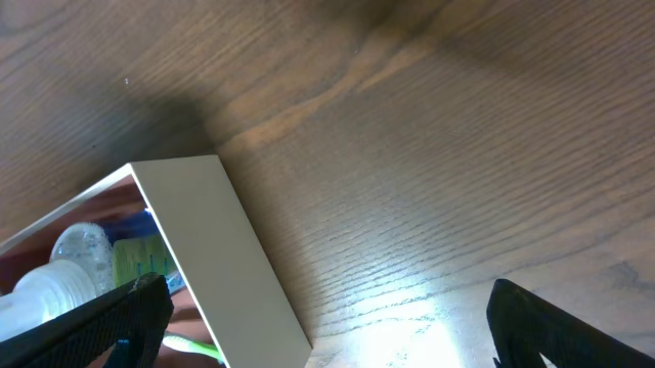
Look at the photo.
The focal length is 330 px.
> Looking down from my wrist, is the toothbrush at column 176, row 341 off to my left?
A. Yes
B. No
A
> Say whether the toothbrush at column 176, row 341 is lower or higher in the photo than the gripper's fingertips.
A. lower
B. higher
A
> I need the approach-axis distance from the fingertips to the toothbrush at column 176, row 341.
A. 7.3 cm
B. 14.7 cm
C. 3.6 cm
B
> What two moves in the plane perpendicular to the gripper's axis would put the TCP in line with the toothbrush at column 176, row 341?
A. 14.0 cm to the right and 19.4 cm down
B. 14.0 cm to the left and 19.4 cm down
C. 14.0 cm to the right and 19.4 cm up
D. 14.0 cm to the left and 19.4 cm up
B
